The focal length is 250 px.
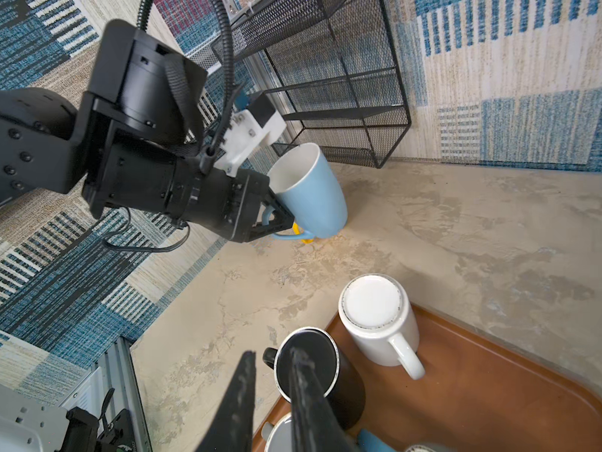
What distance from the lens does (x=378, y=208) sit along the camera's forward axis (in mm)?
540

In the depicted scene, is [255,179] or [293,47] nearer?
[255,179]

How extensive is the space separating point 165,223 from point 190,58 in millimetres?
389

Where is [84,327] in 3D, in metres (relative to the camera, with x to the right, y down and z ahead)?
(-0.533, 0.235, 0.571)

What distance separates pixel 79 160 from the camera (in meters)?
0.161

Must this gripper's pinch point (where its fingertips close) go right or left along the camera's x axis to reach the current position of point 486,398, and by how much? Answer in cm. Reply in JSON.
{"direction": "right", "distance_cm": 20.3}

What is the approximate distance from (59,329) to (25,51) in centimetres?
54.8

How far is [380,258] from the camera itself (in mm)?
458

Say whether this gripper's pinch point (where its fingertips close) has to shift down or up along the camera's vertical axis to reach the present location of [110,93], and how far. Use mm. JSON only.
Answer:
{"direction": "up", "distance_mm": 137}

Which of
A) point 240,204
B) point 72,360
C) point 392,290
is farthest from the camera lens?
point 72,360

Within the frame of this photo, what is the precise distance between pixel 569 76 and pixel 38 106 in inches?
23.05

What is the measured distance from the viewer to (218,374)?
0.438 m

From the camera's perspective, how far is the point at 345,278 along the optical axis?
461 millimetres

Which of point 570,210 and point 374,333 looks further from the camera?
point 570,210

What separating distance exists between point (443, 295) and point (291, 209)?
9.59 inches

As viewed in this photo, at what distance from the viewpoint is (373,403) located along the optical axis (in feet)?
1.064

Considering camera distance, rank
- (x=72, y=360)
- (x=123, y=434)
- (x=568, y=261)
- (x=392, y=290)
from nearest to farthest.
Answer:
(x=392, y=290), (x=568, y=261), (x=123, y=434), (x=72, y=360)

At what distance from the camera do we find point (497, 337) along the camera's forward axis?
1.063 ft

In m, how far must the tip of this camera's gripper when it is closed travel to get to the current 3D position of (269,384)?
0.349

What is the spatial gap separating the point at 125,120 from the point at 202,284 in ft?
1.685

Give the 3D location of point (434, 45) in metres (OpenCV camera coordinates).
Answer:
(0.216, -0.279, 0.443)

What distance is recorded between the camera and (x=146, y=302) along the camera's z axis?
0.655 metres

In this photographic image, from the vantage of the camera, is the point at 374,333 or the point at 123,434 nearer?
the point at 374,333

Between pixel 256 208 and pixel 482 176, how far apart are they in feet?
1.444

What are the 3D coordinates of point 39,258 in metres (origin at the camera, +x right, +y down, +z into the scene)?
(-0.564, 0.067, 0.487)

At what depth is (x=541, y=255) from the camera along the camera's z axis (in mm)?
363

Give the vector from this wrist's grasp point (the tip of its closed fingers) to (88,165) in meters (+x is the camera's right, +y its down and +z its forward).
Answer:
(-0.149, -0.092, 0.080)
